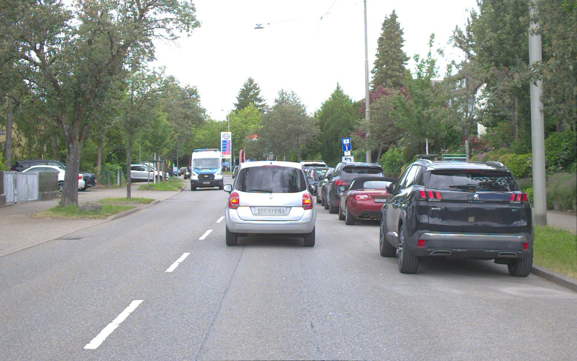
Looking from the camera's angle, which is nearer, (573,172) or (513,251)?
(513,251)

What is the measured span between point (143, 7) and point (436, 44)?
380 inches

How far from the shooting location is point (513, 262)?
14473 mm

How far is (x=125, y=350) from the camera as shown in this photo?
8514mm

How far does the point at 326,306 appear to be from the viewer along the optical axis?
11.2 meters

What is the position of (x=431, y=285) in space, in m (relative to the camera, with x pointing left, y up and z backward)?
(-1.89, -1.41, -13.44)

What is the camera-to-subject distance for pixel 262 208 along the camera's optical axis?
18.0 meters

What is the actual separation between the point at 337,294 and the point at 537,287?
9.79 ft

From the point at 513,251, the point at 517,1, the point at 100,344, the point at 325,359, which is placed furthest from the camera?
the point at 517,1

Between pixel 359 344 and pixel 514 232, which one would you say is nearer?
pixel 359 344

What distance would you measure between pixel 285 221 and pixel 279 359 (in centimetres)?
982

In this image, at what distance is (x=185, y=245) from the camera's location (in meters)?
19.7

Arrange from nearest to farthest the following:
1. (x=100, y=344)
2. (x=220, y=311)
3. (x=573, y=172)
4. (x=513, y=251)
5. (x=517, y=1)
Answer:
(x=100, y=344) → (x=220, y=311) → (x=513, y=251) → (x=573, y=172) → (x=517, y=1)

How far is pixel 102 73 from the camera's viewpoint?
3114 centimetres

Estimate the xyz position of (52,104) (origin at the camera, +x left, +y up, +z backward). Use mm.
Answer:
(7593, 2337, -33373)

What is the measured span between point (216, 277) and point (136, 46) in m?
17.3

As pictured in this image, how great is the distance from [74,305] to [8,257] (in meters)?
6.66

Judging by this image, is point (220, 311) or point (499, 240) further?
point (499, 240)

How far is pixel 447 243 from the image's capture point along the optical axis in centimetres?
1384

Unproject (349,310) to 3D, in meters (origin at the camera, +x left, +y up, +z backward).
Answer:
(-0.67, -1.40, -10.93)

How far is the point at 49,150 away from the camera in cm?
6176

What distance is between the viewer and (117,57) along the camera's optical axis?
101 feet

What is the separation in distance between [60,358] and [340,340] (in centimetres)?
242
